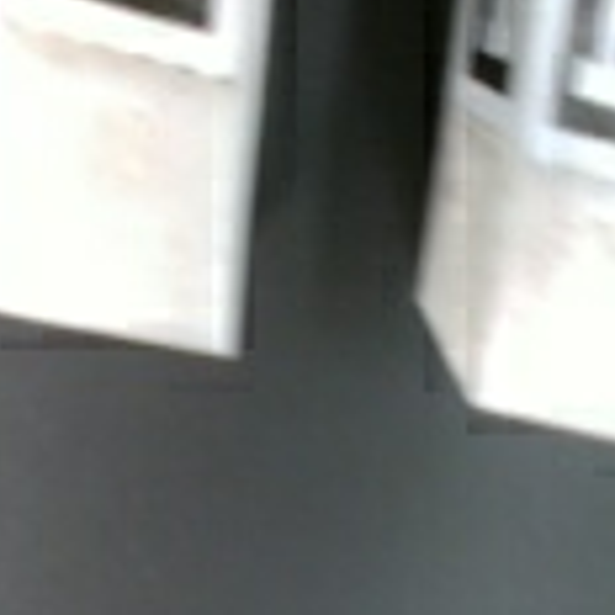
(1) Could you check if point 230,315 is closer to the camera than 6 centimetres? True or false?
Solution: False.
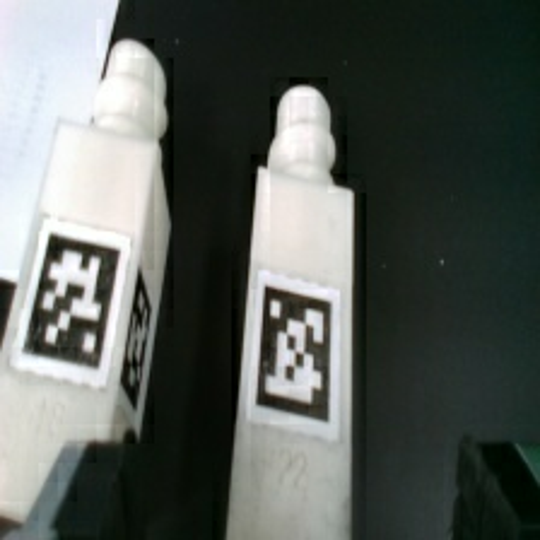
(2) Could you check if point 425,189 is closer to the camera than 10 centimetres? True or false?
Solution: False.
